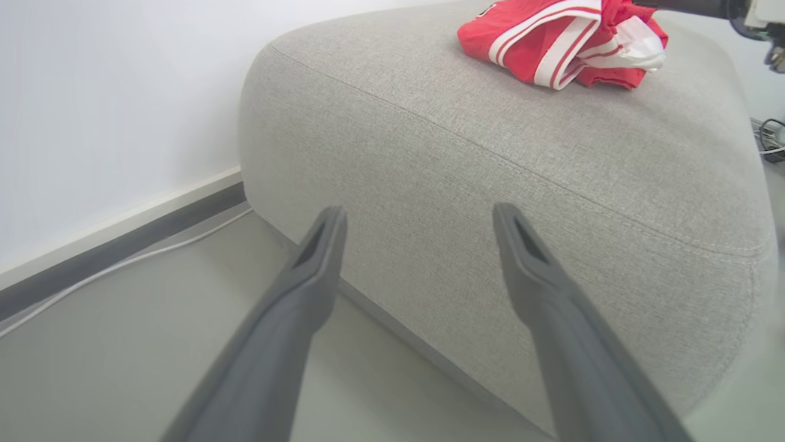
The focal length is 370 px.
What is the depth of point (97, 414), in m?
0.368
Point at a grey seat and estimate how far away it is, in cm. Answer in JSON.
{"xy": [394, 129], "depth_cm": 32.3}
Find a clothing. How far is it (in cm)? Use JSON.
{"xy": [567, 31], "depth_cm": 29.8}
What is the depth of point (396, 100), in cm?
33.1
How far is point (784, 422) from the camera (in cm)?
48.3
